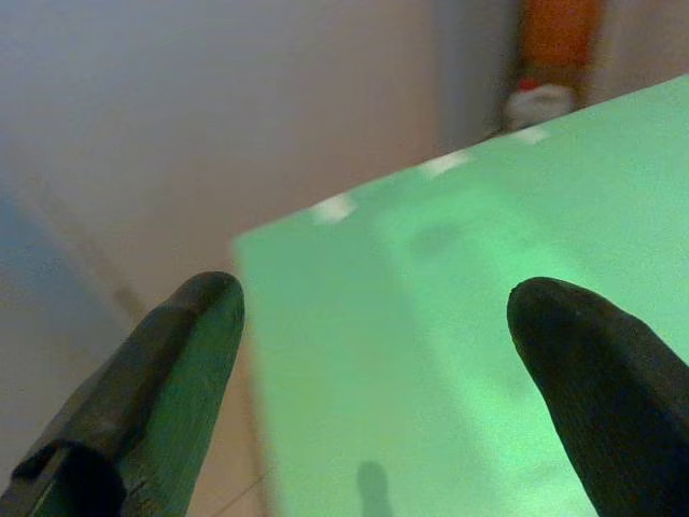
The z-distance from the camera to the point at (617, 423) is 68 mm.
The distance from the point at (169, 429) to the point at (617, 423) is 69 mm.
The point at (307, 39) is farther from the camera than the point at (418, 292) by 441 mm.
